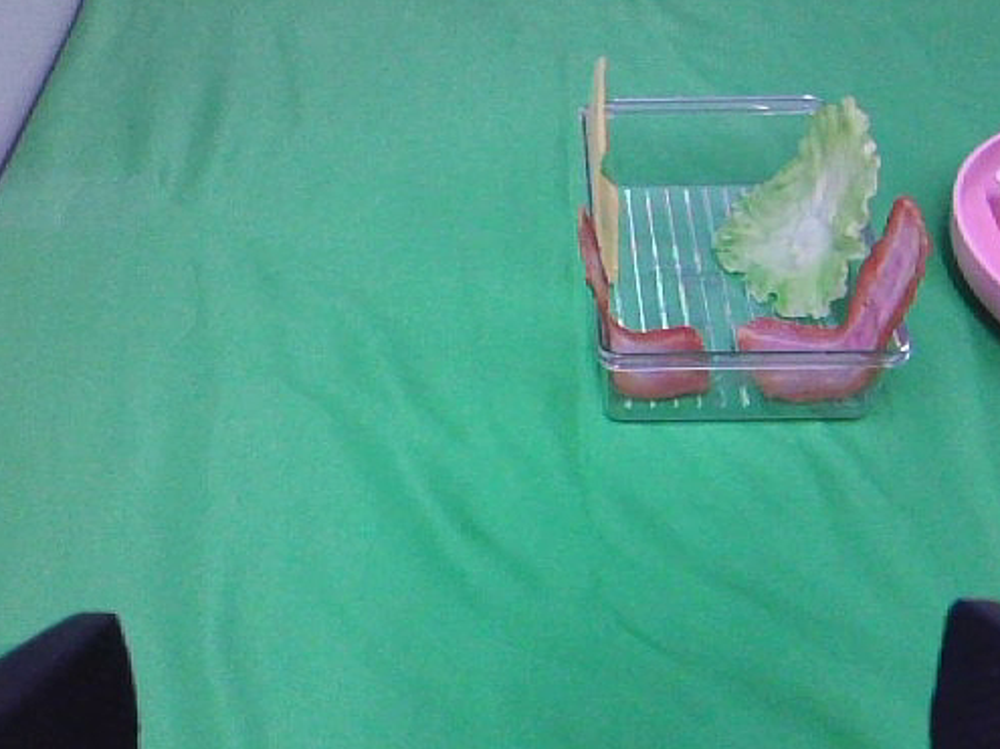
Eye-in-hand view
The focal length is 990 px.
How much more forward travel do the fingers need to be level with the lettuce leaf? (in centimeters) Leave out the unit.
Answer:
42.1
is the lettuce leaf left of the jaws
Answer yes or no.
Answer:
no
